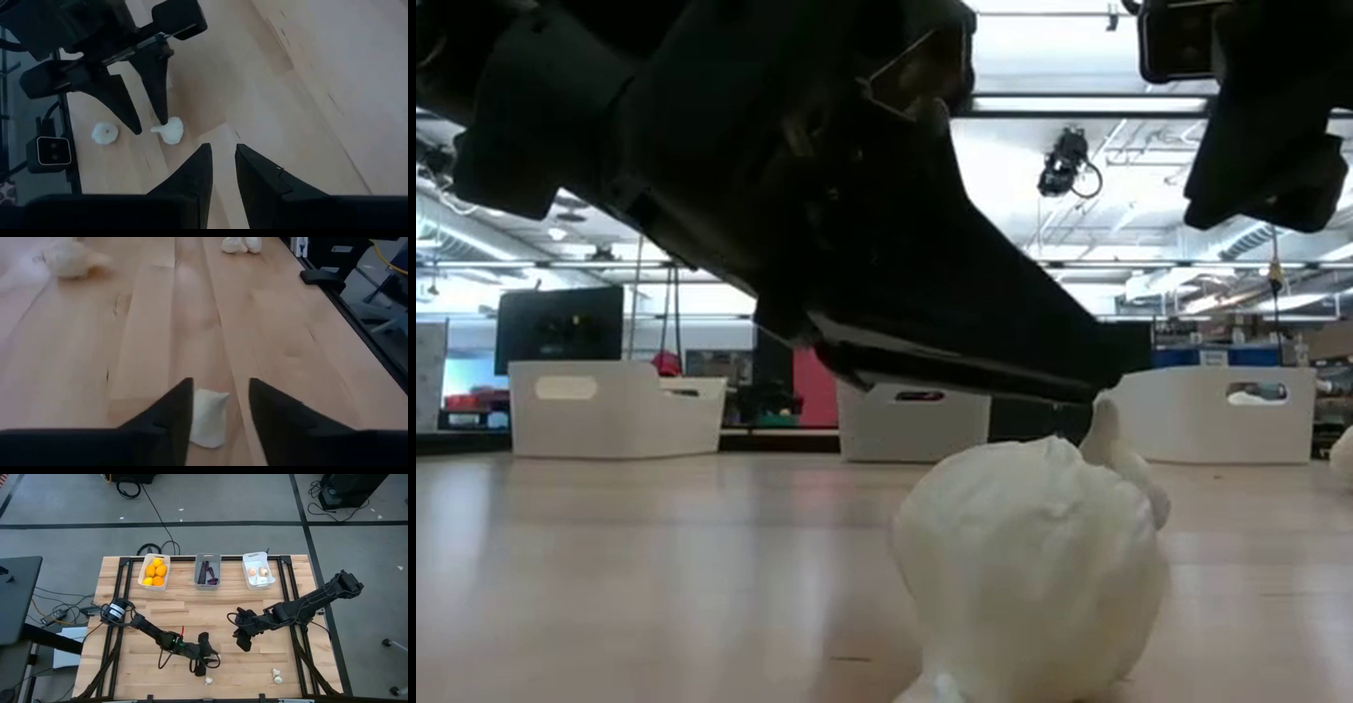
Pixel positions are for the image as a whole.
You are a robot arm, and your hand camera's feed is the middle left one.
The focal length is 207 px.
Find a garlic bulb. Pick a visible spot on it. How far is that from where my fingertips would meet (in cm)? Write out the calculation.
Where the fingertips would meet: pixel (224, 390), depth ≈ 11.0 cm
Garlic bulb: pixel (209, 420), depth ≈ 14.1 cm
Forward = object depth - fingertip depth = 14.1 - 11.0 = 3.1 cm
Right of the fingertips ≈ -0.8 cm
Down from the fingertips ≈ 2.7 cm
Distance = sqrt(forward^2 + right^2 + down^2) = sqrt(3.1^2 + (-0.8)^2 + 2.7^2) = 4.2 cm
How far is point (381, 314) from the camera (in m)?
1.68
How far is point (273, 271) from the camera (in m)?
0.29
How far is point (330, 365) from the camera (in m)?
0.19
